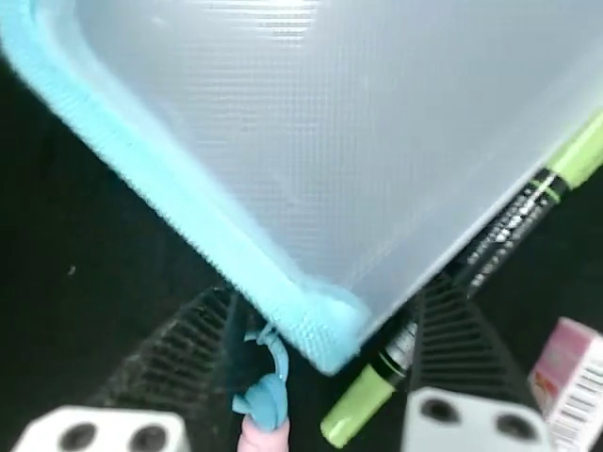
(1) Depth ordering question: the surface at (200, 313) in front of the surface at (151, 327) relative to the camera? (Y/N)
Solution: Y
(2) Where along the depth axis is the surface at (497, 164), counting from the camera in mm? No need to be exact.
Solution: ~129 mm
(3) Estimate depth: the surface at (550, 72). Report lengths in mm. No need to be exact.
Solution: ~126 mm
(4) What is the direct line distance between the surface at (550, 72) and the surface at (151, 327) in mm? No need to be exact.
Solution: ~143 mm
